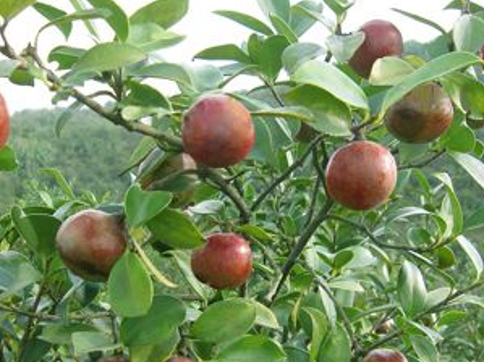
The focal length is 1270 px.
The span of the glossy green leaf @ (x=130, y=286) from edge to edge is 0.022m.
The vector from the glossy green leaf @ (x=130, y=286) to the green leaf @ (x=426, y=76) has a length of 0.180m.
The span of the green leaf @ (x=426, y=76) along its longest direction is 0.053m.
